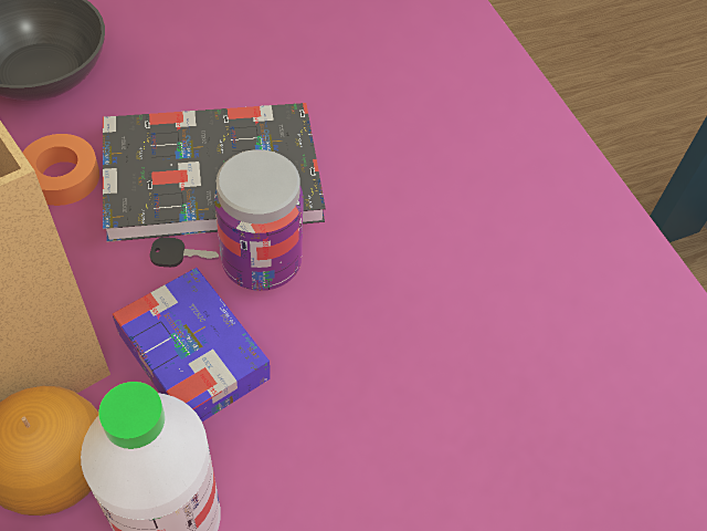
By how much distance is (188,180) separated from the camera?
2.258ft

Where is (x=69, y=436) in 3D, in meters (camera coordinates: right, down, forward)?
(-0.168, 0.101, 0.512)

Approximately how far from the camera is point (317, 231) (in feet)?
2.264

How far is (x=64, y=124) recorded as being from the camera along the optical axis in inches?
29.01

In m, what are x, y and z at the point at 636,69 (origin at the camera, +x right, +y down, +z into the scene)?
(0.731, -0.506, 2.210)

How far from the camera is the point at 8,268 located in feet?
1.529

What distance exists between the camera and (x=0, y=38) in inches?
30.28

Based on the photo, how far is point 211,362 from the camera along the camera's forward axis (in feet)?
1.925

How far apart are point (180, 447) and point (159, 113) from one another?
1.200 feet

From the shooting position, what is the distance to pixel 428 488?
0.576 m

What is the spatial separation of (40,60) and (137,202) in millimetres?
200

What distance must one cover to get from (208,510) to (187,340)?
0.132 m

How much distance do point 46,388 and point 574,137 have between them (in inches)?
19.28

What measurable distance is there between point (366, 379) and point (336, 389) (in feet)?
0.075

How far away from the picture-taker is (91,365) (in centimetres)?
58.5

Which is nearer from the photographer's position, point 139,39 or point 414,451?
point 414,451

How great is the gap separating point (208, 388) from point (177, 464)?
133 mm

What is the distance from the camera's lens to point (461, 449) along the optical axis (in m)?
0.593

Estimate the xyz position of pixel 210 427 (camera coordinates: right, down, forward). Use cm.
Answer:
(-9.8, 11.1, 59.1)
